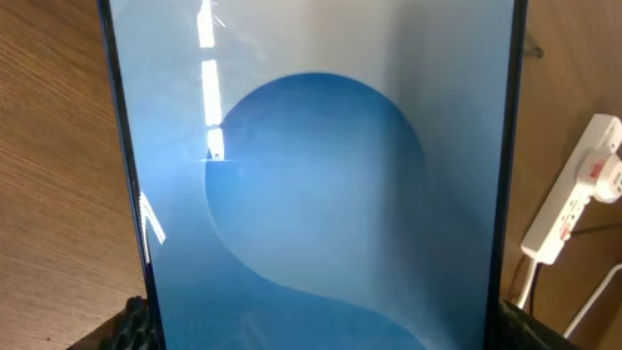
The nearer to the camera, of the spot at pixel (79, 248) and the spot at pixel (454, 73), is the spot at pixel (454, 73).
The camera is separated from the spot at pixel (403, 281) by 8 centimeters.
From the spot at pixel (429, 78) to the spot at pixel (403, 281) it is 4 centimeters.
